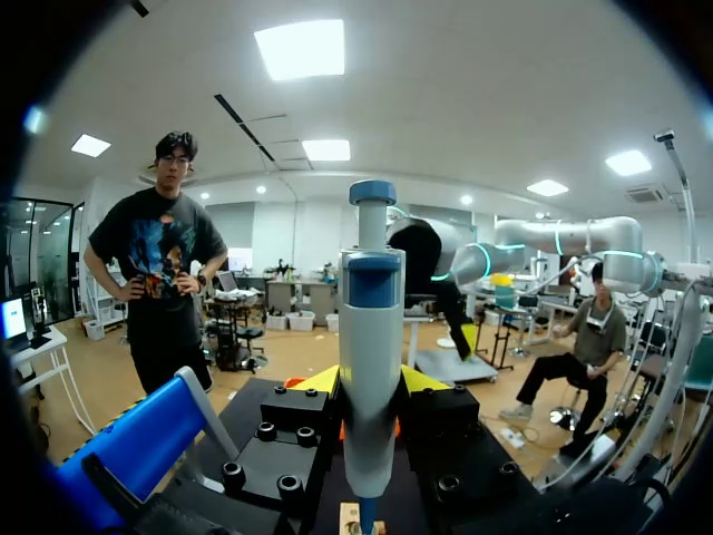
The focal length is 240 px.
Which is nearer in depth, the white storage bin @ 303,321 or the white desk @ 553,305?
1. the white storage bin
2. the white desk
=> 2. the white desk
